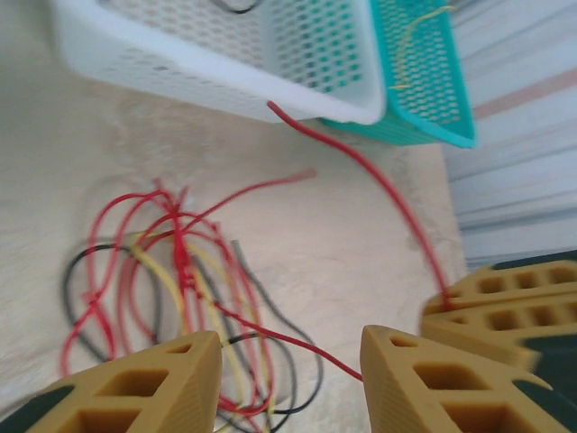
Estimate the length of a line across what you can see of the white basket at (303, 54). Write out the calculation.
Actual span ~ 24.4 cm
Opposite edges: (68, 61), (379, 61)
Apparent span = 379 - 68 = 311 px
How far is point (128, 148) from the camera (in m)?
0.249
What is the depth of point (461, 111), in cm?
50.6
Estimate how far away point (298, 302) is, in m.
0.336
